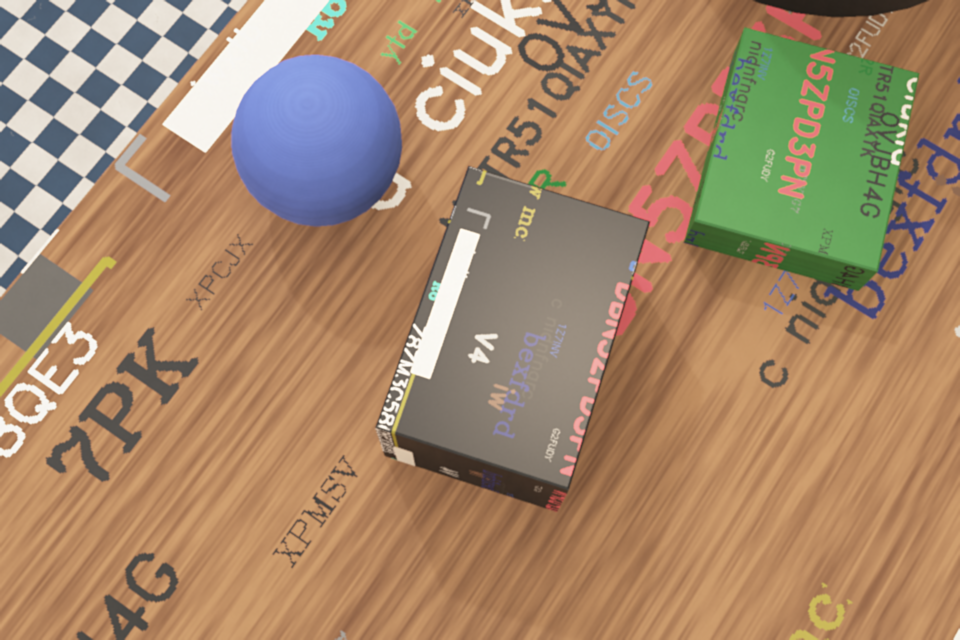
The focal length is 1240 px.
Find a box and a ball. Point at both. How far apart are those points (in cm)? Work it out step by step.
Box: at (803, 160), depth ~ 49.5 cm
Ball: at (316, 140), depth ~ 45.4 cm
Offset in the image plane ~ 19.0 cm
Depth offset = 49.5 - 45.4 = 4.1 cm
Distance = sqrt(offset in the image plane**2 + depth offset**2) = sqrt(19.0**2 + 4.1**2) = 19.4 cm
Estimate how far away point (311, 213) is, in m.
0.472
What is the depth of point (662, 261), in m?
0.510
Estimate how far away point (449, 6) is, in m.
0.543
